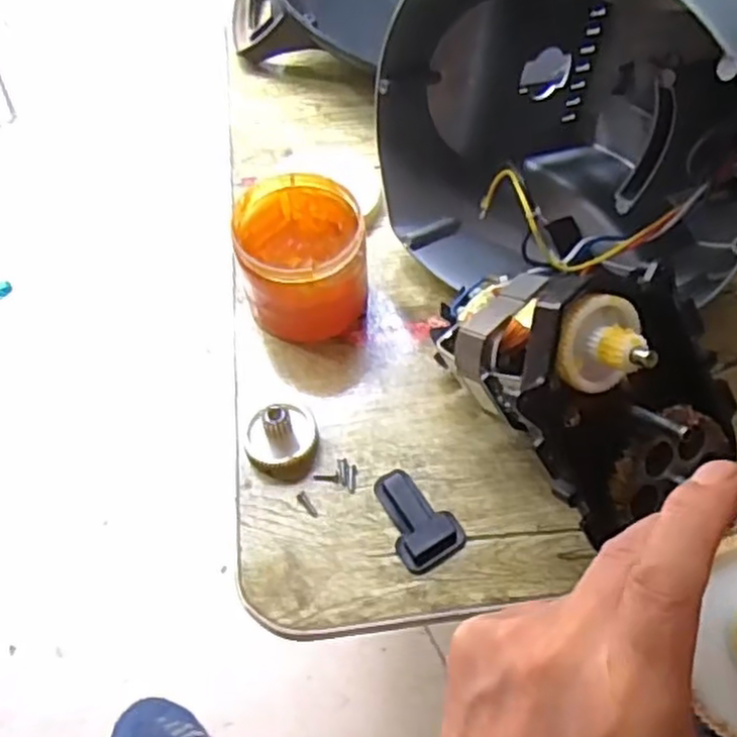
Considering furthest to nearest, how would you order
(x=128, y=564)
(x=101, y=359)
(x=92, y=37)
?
(x=92, y=37)
(x=101, y=359)
(x=128, y=564)

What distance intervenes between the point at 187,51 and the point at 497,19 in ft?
3.518

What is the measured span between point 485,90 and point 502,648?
411 mm

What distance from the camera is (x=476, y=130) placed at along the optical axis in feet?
1.780

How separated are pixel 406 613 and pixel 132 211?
985mm

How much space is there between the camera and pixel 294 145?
602 mm

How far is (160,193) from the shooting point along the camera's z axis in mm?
1236

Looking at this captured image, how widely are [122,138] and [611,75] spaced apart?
1.008 meters

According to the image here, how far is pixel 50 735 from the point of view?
2.585 ft

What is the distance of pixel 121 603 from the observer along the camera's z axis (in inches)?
34.29

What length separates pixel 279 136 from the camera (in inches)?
23.80

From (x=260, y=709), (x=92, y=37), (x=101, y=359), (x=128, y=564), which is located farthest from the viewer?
(x=92, y=37)

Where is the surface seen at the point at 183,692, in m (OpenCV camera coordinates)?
(-0.204, 0.357, 0.817)

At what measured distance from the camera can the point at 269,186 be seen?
1.559ft

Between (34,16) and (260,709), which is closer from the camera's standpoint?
(260,709)

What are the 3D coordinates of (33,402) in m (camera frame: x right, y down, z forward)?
(-0.460, 0.047, 1.025)

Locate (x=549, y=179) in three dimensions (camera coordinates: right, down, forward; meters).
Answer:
(0.136, -0.142, 0.546)

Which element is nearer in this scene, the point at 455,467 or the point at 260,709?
the point at 455,467

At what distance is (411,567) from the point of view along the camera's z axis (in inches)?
16.37

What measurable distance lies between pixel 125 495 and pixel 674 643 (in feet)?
2.773

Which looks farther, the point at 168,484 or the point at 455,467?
the point at 168,484

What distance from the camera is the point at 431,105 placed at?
1.683ft

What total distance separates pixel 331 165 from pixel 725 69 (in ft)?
1.060
